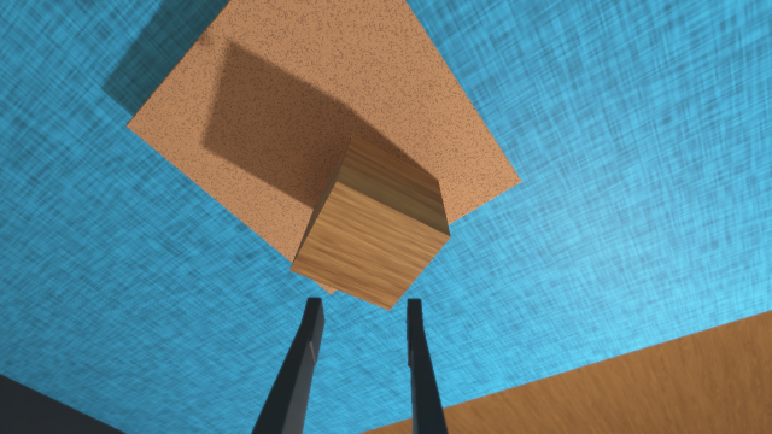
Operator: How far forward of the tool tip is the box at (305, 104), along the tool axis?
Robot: 10.8cm in the pointing direction.
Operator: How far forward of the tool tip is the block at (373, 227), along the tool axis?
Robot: 4.5cm in the pointing direction.
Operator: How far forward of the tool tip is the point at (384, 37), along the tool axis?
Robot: 10.8cm in the pointing direction.
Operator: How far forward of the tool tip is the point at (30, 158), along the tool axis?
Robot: 13.2cm in the pointing direction.
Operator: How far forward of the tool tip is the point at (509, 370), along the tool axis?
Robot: 12.1cm in the pointing direction.
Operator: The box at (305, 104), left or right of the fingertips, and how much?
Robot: Roughly 4.0cm to the left.
